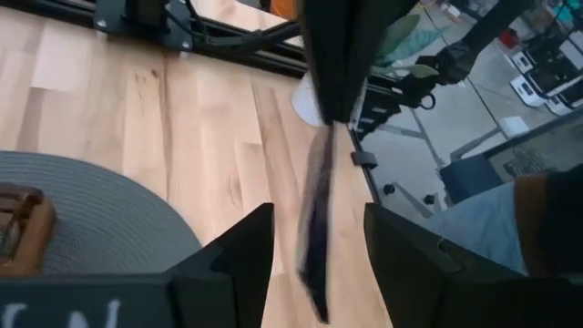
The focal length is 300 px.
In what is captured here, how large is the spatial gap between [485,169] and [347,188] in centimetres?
142.8

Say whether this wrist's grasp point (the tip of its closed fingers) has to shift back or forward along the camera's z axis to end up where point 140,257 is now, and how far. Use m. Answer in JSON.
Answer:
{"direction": "forward", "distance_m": 0.185}

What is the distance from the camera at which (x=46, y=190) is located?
28.2cm

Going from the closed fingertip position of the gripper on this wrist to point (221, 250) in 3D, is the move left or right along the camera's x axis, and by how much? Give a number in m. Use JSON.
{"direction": "left", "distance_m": 0.027}

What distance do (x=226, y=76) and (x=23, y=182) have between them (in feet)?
0.99

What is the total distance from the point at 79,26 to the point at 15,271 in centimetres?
33.0

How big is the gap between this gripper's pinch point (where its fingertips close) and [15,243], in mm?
246

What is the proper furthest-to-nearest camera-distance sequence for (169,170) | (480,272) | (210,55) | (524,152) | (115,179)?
(524,152), (210,55), (169,170), (115,179), (480,272)

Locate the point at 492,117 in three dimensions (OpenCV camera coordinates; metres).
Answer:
(2.434, -0.609, 3.584)

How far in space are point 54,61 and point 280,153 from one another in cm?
30.7

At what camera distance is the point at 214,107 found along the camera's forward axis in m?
0.44

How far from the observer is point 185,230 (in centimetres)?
32.8

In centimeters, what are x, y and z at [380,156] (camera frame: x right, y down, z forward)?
(59.2, -7.2, 202.0)

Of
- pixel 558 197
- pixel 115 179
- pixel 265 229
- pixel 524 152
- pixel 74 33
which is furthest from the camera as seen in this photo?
pixel 524 152

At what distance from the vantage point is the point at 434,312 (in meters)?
0.06

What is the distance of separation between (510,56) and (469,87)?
4.850ft

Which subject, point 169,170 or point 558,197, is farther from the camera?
point 558,197

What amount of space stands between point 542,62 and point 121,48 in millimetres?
5423

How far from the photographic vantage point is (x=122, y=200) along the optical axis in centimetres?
31.1

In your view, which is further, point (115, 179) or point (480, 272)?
point (115, 179)

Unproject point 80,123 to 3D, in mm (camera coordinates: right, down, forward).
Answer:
(-243, -49, 332)

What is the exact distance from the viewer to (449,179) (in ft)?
4.98

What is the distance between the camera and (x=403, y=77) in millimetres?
753

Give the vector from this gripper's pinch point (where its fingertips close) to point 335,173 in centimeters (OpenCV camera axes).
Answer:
(6.0, -0.8, 39.0)

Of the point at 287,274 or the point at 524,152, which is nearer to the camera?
the point at 287,274

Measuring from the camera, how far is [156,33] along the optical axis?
16.61 inches

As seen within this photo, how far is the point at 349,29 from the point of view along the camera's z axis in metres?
0.08
